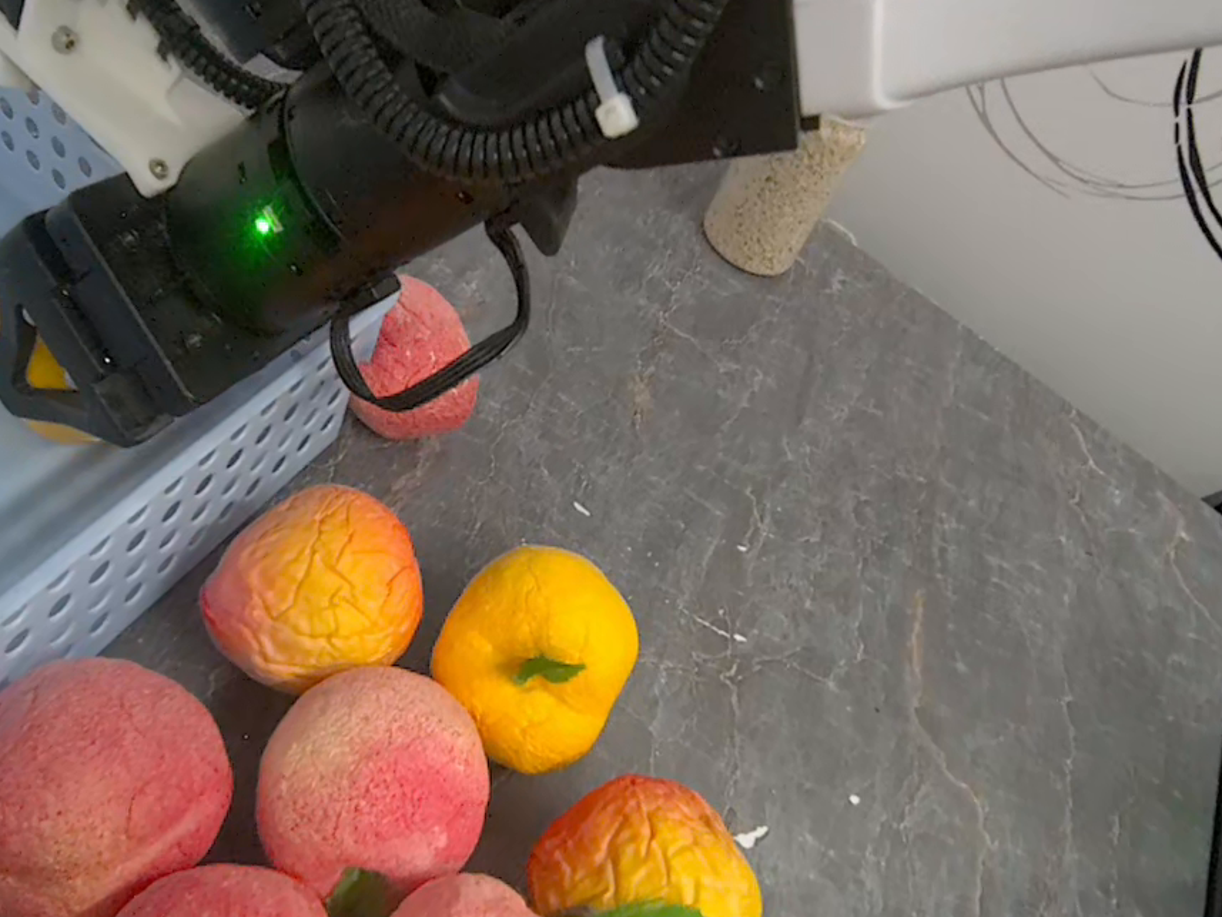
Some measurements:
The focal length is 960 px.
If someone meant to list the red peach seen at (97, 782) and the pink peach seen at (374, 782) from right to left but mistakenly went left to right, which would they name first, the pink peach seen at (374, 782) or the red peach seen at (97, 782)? The red peach
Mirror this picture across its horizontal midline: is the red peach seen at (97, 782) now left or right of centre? Left
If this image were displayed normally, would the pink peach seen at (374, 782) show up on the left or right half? Left
